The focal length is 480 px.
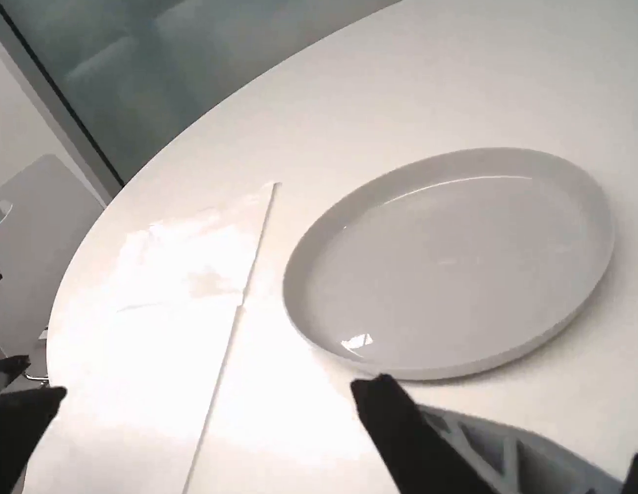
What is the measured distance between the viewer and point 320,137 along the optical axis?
0.523 meters

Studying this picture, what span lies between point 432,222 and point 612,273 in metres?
0.113

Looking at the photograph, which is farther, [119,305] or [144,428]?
[119,305]

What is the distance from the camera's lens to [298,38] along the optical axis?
3.400 ft

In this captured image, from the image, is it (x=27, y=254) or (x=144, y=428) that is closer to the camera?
(x=144, y=428)

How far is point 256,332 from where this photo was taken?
311mm

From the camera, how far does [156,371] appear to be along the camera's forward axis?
1.039 ft

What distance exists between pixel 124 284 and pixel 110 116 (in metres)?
0.962

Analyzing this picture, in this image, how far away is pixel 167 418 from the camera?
277mm

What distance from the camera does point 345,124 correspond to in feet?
1.723

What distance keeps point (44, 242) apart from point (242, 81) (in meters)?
0.607

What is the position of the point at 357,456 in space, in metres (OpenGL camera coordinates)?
(0.020, -0.095, -0.216)

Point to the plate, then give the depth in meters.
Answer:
(452, 262), 0.291 meters

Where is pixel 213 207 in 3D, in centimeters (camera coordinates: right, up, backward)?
(-10.7, 4.4, -49.9)

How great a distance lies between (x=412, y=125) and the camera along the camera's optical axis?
0.456m

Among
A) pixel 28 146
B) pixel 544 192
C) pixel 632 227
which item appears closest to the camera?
pixel 632 227

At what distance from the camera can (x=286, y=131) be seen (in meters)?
0.582

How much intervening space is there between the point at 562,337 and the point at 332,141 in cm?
32.6
